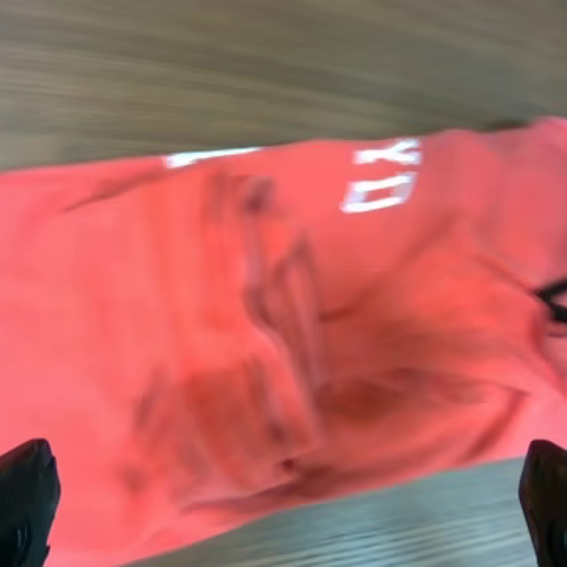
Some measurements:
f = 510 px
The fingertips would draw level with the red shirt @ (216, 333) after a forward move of 16.1 centimetres.
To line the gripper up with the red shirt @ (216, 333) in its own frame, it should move 4.0 centimetres left and 7.0 centimetres down.
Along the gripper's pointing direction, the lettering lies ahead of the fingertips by 23.1 centimetres.
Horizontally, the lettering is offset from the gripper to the right.
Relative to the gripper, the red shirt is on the left.
